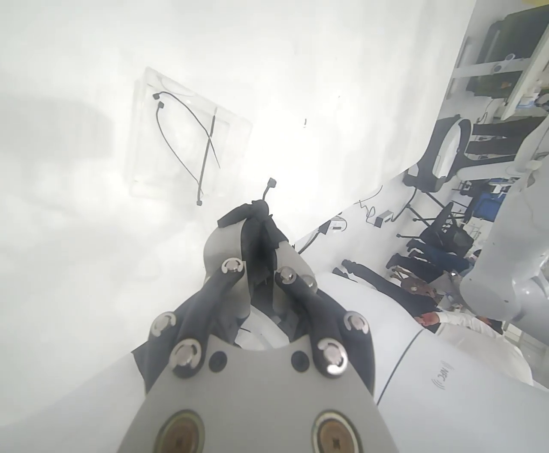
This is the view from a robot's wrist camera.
From the look of it, pixel column 295, row 53 is 23.0 centimetres from the camera.
From the look of it, pixel column 404, row 413 is 23.4 centimetres from the camera.
Of pixel column 49, row 322 and pixel column 176, row 337, the one in front from the camera's view is pixel column 176, row 337.
